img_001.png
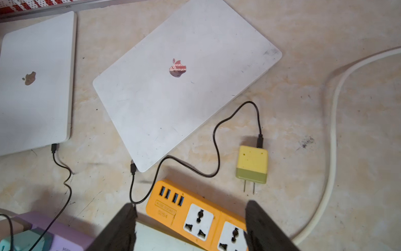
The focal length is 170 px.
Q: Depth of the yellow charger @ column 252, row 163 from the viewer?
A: ~0.254 metres.
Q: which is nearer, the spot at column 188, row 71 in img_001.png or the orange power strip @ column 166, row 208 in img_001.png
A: The orange power strip @ column 166, row 208 in img_001.png.
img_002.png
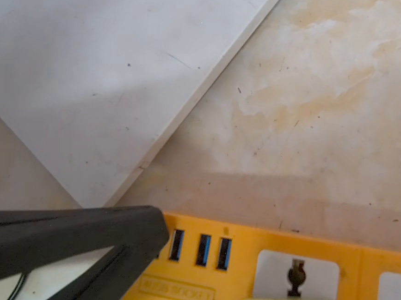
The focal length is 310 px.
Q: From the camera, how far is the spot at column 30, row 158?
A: ~0.220 metres.
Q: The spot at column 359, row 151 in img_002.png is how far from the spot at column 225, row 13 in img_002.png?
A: ~0.101 metres.
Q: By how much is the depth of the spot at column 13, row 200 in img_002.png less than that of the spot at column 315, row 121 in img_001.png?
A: 0.065 metres.
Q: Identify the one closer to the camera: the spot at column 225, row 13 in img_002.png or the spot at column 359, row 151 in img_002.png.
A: The spot at column 359, row 151 in img_002.png.
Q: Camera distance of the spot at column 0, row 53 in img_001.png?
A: ~0.414 metres.
